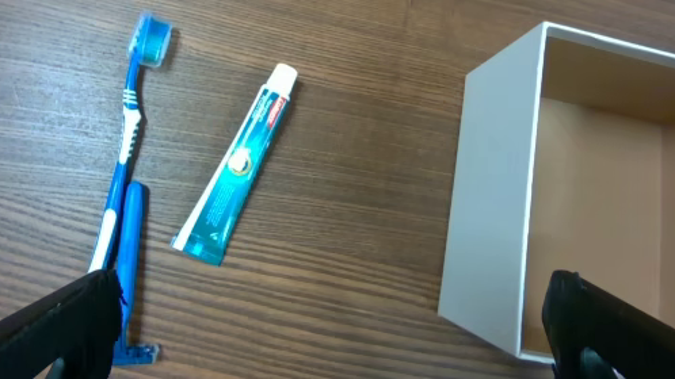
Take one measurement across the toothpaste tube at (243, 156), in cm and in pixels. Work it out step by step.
Actual size ≈ 14.4 cm
Edge pixels: (194, 256), (289, 66)
Size in the image = sqrt((289 - 194)^2 + (256 - 66)^2) = 212 px
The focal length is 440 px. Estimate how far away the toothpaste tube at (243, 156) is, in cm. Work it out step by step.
Distance from the camera = focal length * actual size / size in the image = 440 * 14.4 / 212 = 29.9 cm
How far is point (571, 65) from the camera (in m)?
0.293
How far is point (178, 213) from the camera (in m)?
0.297
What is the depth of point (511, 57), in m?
0.280
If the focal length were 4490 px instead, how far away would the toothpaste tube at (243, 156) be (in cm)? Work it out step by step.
Distance from the camera = focal length * actual size / size in the image = 4490 * 14.4 / 212 = 305.0 cm
